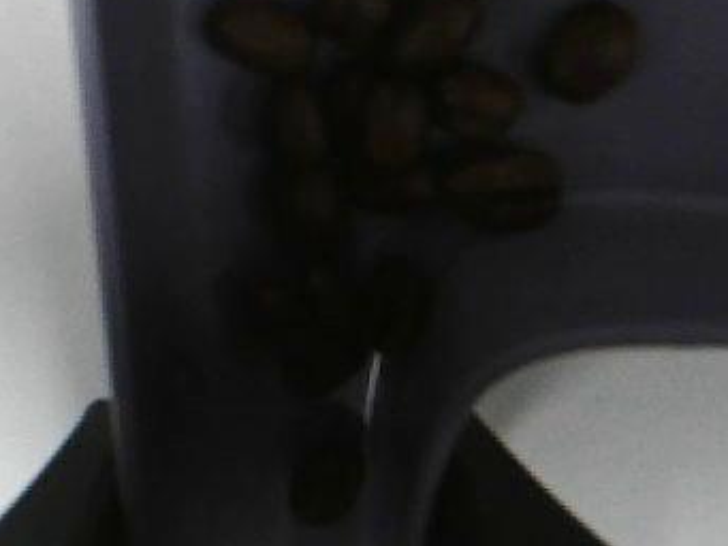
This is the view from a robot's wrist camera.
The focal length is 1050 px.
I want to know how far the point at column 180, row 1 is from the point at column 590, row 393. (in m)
0.08 metres
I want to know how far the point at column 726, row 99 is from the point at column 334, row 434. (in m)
0.06 metres
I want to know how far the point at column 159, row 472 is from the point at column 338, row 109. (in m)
0.05 metres
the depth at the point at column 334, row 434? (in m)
0.13 metres
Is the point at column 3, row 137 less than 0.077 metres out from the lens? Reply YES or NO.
NO
